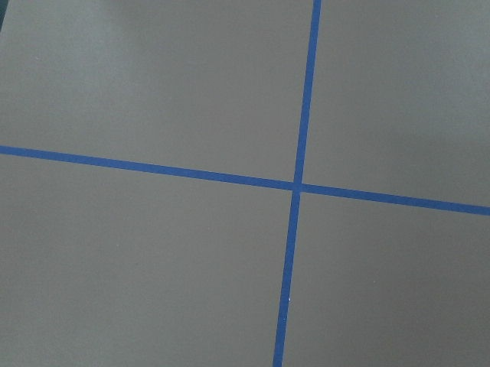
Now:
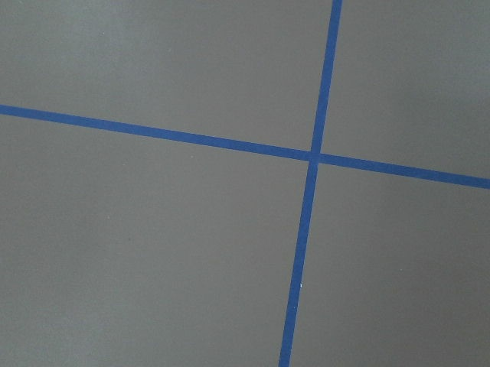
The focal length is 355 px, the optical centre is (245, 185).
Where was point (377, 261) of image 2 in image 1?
[354, 274]
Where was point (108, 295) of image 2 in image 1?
[118, 315]
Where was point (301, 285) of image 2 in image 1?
[289, 299]
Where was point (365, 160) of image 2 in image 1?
[340, 189]
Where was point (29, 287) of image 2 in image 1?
[46, 311]
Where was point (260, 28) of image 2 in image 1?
[247, 79]
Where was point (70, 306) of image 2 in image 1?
[84, 327]
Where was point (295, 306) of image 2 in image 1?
[285, 317]
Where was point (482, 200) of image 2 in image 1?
[439, 219]
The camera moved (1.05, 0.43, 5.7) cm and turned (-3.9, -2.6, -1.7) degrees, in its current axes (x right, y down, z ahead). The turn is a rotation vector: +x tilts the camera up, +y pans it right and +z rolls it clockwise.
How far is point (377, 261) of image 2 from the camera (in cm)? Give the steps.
In image 1: (354, 274)
Lens distortion: small
Without the rotation = (354, 274) rotated by (3.9, 2.6, 1.7) degrees = (368, 253)
Shift in x = 368 - 377 = -9 px, too small to triangulate
Depth ≈ 34.9 cm
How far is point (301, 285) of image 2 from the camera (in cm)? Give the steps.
In image 1: (289, 299)
Lens distortion: small
Without the rotation = (289, 299) rotated by (3.9, 2.6, 1.7) degrees = (301, 275)
Shift in y = 275 - 285 = -10 px
Pixels from centre = 275 - 185 = 90 px
Depth = (focal length × move down - pixels from centre × move ahead) / shift = (355 × 0.43 - 90 × 5.7) / (-10) = (152.65 - 513) / (-10) = -360.35 / (-10) = 36.0 cm
